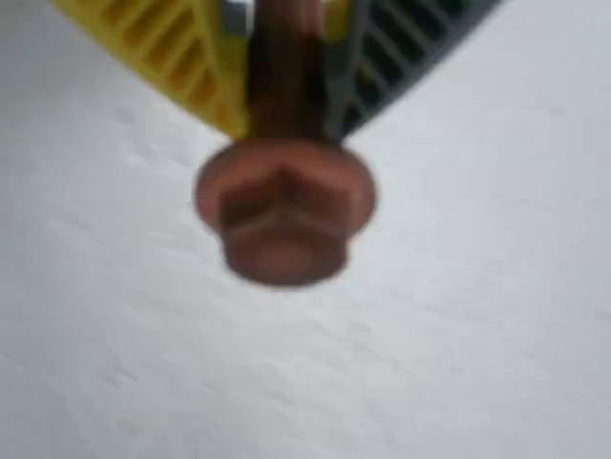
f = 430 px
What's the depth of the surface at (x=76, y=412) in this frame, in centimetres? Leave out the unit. 32.2
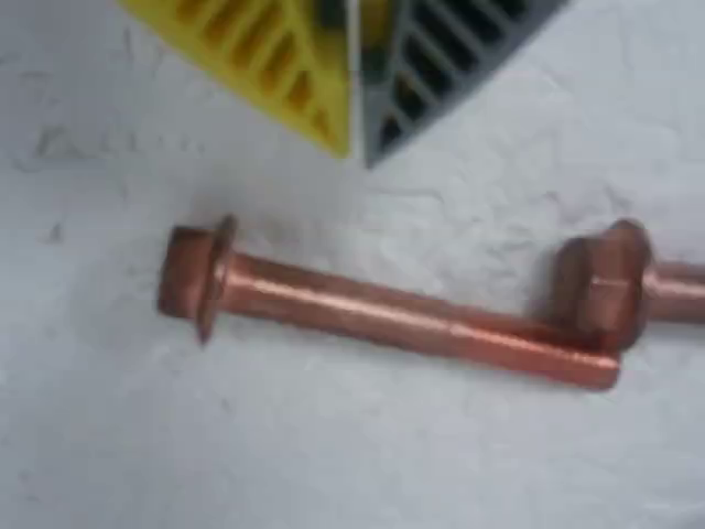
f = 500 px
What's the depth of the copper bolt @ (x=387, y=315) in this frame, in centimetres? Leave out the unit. 13.3
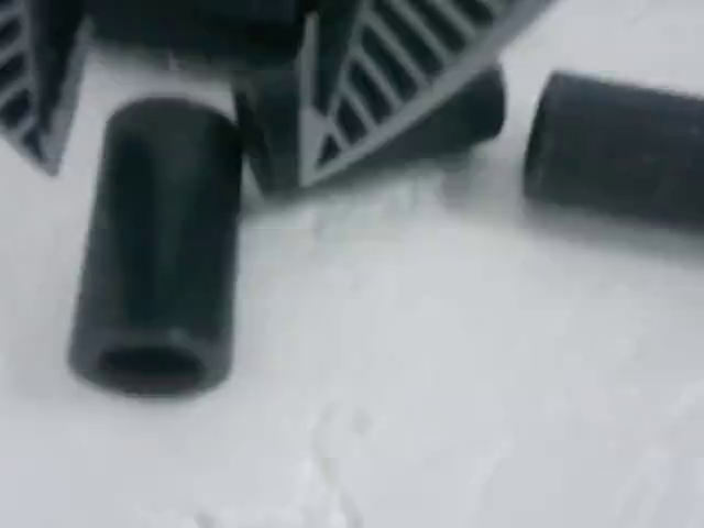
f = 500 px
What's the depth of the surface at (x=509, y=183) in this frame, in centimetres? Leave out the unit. 16.5
